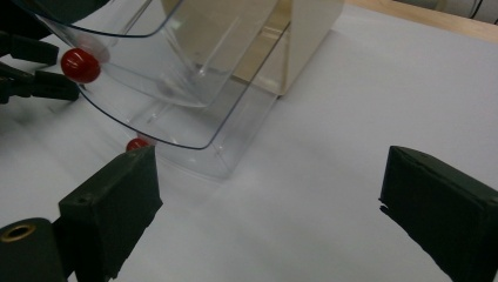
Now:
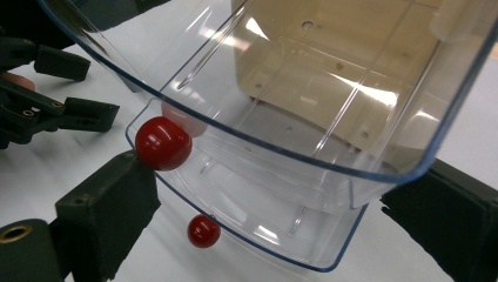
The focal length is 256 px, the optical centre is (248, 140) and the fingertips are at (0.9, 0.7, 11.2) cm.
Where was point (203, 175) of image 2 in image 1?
[150, 123]
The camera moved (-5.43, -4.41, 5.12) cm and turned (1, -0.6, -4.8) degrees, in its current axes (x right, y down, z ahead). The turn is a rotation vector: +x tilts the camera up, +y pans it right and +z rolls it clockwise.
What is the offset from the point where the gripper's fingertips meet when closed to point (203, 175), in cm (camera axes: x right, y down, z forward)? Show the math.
In image 1: (150, 123)
Lens distortion: small
Without the rotation = (150, 123) rotated by (-1, 0.6, 4.8) degrees = (155, 120)
Parallax in y = 120 − 175 = -55 px
Pixels from centre = 120 − 140 = -20 px
Depth = (focal length × move down − pixels from centre × move ahead) ÷ parallax = (256 × (-4.41) − (-20) × 5.12) ÷ (-55) = (-1128.96 − (-102.4)) ÷ (-55) = -1026.56 ÷ (-55) = 18.7 cm
Right of the camera = (x − centre x) × depth ÷ focal length = (203 − 248) × 18.7 ÷ 256 = -3.3 cm
Down from the camera = (y − centre y) × depth ÷ focal length = (175 − 140) × 18.7 ÷ 256 = 2.6 cm
Offset = (right, down, depth) − fingertips = (-3.3, 2.6, 18.7) − (0.9, 0.7, 11.2) = (-4.2, 1.9, 7.5) cm
Is that point where the fingertips would close? no
